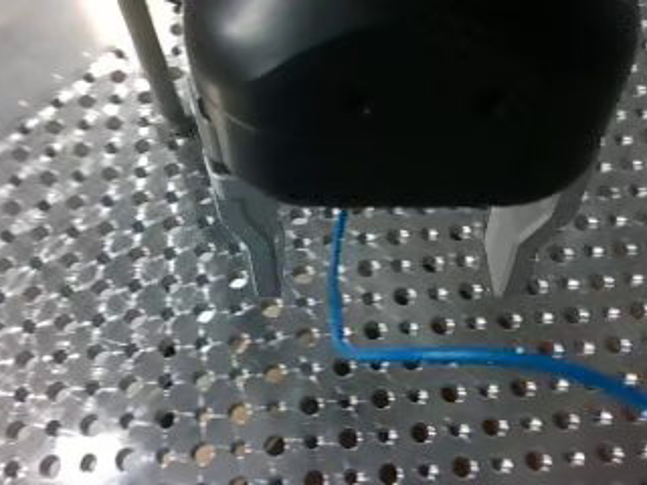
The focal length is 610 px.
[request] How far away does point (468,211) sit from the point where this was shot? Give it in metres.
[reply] 0.278
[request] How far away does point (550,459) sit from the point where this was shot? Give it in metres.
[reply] 0.233
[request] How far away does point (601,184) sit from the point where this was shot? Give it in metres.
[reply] 0.283
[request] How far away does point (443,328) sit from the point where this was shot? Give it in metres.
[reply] 0.262
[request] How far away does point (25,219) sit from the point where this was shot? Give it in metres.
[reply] 0.279
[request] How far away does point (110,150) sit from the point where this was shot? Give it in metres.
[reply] 0.295
